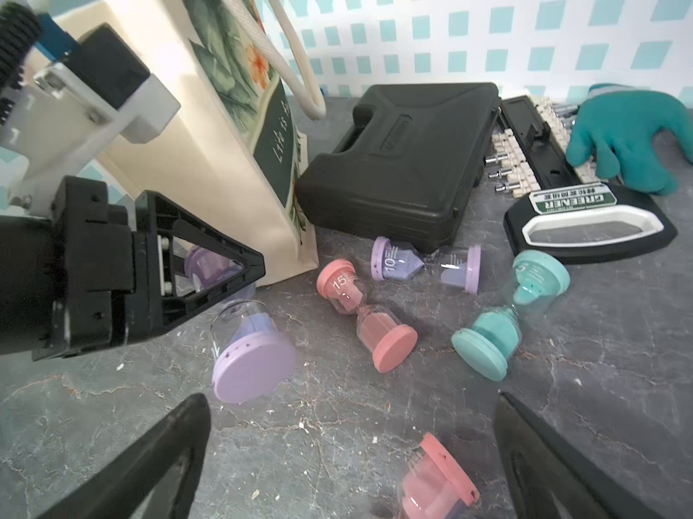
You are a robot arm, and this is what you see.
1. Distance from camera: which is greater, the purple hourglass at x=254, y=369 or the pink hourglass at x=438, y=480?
pink hourglass
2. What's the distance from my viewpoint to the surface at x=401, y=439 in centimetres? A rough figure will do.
23
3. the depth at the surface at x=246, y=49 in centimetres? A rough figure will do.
26
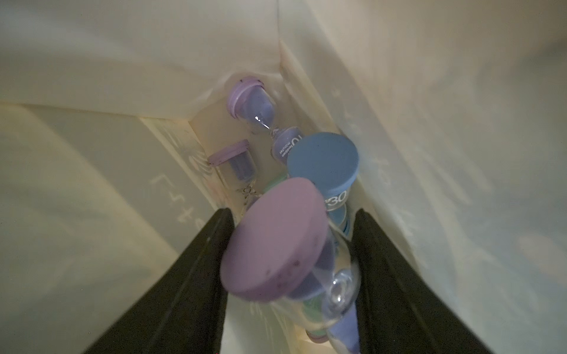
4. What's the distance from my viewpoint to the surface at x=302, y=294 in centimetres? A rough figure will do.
7
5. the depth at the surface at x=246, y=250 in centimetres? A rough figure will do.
8
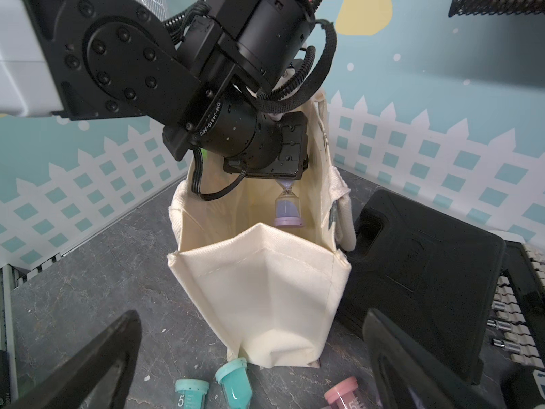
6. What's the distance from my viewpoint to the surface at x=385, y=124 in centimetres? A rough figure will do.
52
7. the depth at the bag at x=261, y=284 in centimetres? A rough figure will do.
20
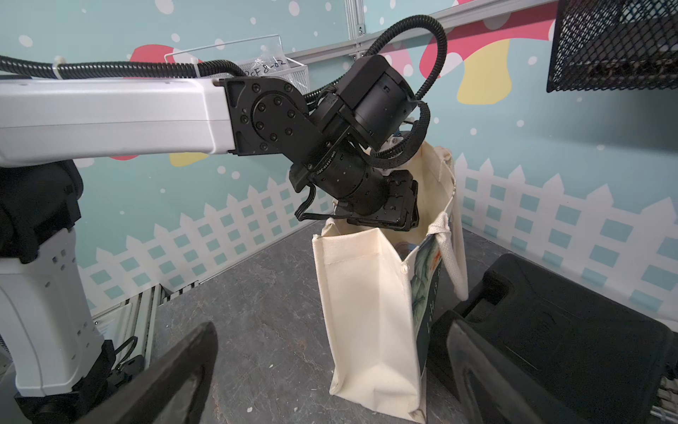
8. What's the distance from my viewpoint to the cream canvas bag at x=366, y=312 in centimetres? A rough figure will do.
25
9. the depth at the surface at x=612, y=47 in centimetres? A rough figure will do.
21
